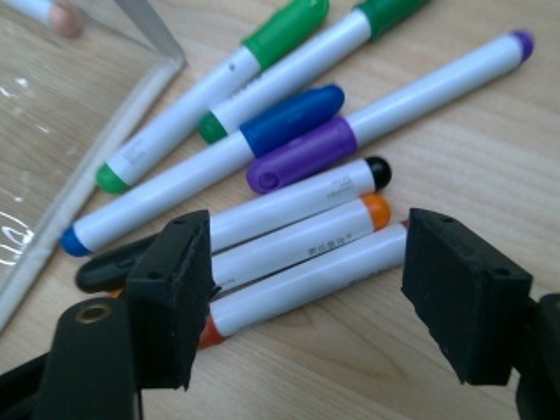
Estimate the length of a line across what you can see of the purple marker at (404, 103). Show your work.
Physical size ≈ 13.4 cm
Edge pixels: (251, 183), (532, 37)
Size in the image = √((532 − 251)² + (183 − 37)²) = 317 px
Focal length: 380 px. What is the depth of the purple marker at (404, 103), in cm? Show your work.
Distance = focal length × physical size / size in the image = 380 × 13.4 / 317 = 16.1 cm
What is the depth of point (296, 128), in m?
0.162
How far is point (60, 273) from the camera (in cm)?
16.9
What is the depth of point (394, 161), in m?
0.166
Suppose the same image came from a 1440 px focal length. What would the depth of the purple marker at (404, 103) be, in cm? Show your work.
Distance = focal length × physical size / size in the image = 1440 × 13.4 / 317 = 60.9 cm
